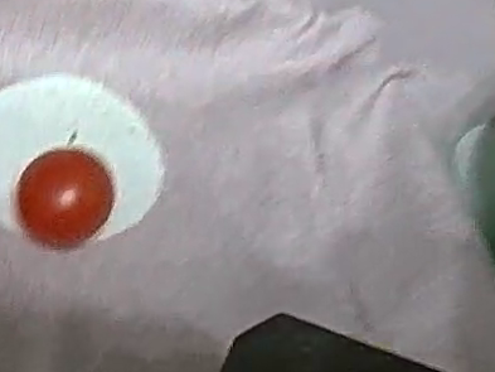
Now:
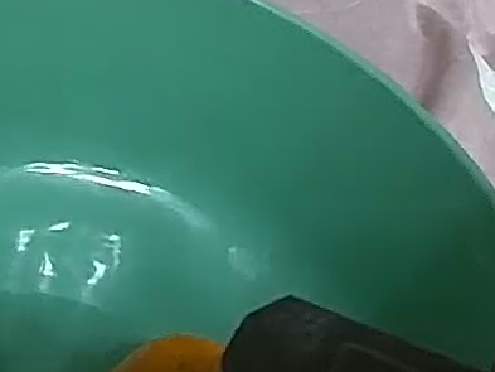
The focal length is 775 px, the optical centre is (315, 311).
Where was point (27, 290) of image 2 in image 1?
out of view
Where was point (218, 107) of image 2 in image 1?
out of view
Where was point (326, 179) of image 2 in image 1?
out of view
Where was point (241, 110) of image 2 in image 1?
out of view
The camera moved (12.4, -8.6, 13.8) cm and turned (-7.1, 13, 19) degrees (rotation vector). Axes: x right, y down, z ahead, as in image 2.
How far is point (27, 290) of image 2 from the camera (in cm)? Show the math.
Match in image 1: out of view, so can't triangulate
Estimated depth: about 20.7 cm
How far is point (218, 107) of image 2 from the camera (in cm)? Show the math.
Match in image 1: out of view, so can't triangulate
Estimated depth: about 22.4 cm
